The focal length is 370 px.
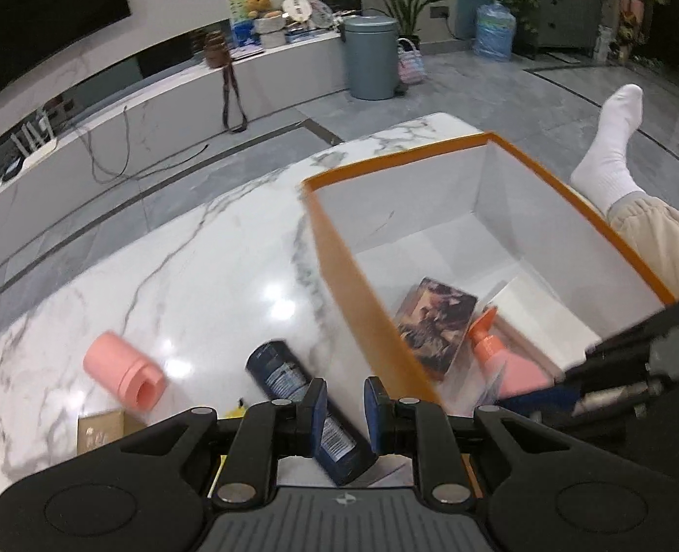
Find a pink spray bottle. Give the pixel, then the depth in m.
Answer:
[510, 364], 0.259 m

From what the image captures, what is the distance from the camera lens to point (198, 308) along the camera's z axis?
1.227 ft

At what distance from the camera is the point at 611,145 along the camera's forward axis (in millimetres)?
420

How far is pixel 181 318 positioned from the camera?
0.37 meters

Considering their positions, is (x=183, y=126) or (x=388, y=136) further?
(x=183, y=126)

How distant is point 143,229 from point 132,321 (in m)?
0.92

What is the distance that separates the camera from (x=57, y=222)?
1285mm

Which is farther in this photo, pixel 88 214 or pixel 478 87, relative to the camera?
pixel 478 87

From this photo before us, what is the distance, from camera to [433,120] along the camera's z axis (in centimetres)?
60.2

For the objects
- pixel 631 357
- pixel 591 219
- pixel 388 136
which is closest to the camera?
pixel 631 357

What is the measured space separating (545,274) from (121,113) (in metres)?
1.56

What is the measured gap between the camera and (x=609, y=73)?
7.065 feet

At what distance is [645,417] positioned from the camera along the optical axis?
0.300 ft

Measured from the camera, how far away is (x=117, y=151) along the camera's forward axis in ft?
4.22

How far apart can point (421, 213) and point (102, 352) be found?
35.4cm

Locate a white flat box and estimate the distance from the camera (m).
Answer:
(545, 315), 0.293 m

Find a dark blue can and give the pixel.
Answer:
(295, 389)

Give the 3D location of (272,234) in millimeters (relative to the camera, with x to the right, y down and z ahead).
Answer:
(-81, -50, 435)

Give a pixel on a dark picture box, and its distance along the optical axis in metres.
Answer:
(437, 330), 0.301 metres

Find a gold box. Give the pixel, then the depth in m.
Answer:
[99,431], 0.243 m

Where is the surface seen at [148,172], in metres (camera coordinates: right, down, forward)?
(-0.833, -0.462, 1.405)

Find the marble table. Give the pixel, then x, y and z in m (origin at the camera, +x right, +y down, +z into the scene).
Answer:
[197,276], at (-0.165, -0.001, 0.404)

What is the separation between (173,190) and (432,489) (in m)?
1.43
